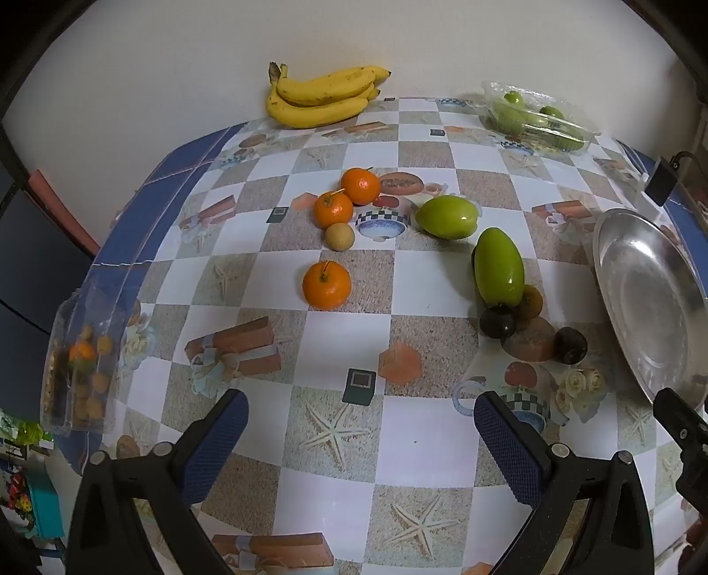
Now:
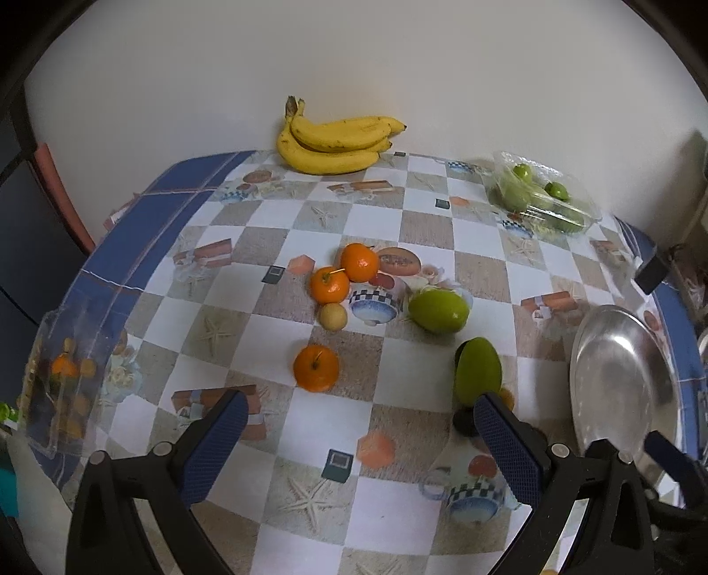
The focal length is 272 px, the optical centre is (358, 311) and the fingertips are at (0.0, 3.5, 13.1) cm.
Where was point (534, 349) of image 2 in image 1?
[554, 252]
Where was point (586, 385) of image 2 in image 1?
[614, 289]
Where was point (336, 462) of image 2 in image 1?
[357, 383]
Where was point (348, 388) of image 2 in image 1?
[363, 303]
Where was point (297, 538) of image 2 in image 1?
[322, 479]
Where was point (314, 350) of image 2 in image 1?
[322, 264]
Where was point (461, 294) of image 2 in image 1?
[468, 200]
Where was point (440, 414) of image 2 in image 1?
[466, 319]
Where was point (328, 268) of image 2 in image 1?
[328, 192]
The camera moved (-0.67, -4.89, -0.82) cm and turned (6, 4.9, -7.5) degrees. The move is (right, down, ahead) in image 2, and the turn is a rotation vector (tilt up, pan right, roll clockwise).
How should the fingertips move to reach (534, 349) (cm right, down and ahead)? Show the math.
Match in image 1: (554, 252)
Lens distortion: too large to triangulate
Depth ≈ 23.3 cm
Right of the camera ≈ 17.9 cm
Down from the camera ≈ 3.9 cm
Offset = (right, down, depth) − fingertips = (17.9, 3.9, 23.3) − (0.0, 3.5, 13.1) = (17.9, 0.4, 10.2) cm
Is that point where the fingertips would close? no
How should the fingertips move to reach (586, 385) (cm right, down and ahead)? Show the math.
Match in image 1: (614, 289)
Lens distortion: too large to triangulate
Depth ≈ 20.6 cm
Right of the camera ≈ 24.2 cm
Down from the camera ≈ 7.9 cm
Offset = (right, down, depth) − fingertips = (24.2, 7.9, 20.6) − (0.0, 3.5, 13.1) = (24.2, 4.4, 7.5) cm
Is that point where the fingertips would close? no
